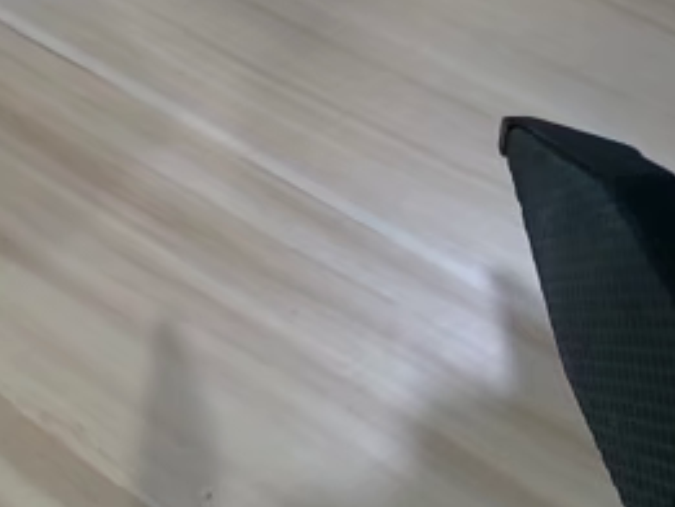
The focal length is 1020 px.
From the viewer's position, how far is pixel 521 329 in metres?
0.24

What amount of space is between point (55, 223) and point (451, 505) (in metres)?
0.11

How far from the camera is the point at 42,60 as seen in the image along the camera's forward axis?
10.25 inches

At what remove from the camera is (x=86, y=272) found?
252mm

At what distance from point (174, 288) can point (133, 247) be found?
15mm

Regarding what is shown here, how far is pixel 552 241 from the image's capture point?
0.12 meters

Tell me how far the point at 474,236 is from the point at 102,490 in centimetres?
10.5

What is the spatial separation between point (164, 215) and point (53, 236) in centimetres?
3.0

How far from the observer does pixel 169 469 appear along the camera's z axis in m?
0.24

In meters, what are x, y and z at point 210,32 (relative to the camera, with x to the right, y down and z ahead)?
(-0.032, -0.056, 0.255)

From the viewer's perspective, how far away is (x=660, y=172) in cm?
11.0

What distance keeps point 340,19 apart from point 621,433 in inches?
6.47

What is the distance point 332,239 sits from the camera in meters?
0.24

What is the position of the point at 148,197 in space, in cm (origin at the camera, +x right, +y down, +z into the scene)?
(-4.7, -1.4, 25.2)

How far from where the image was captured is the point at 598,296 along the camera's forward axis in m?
0.11

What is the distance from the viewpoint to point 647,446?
102mm

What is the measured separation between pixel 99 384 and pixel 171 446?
2.3 centimetres

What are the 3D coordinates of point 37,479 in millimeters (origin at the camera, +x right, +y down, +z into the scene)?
(-73, 55, 247)
